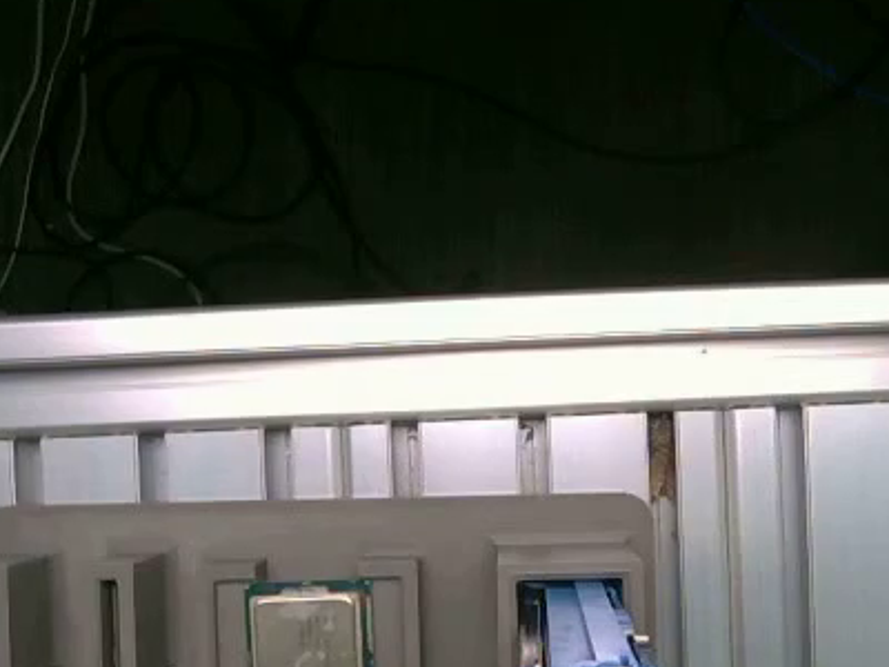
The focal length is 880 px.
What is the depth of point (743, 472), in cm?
27.4
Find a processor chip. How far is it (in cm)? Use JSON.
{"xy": [310, 634], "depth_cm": 25.4}
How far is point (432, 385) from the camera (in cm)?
27.4
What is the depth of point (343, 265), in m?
1.10
